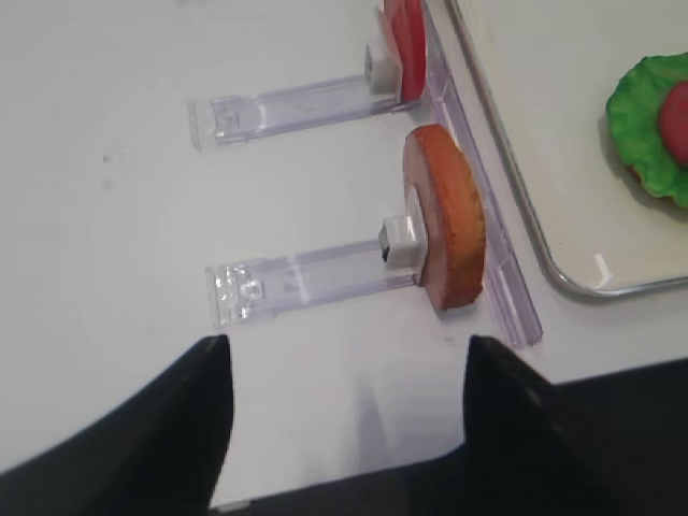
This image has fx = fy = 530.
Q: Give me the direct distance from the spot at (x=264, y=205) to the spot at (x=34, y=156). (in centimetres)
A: 16.6
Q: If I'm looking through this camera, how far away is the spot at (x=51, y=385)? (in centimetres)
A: 30.4
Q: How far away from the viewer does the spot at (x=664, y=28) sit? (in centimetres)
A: 38.5
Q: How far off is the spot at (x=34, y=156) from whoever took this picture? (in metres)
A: 0.366
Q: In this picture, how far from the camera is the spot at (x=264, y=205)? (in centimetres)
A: 34.6
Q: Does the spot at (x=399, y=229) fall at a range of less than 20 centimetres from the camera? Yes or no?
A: No
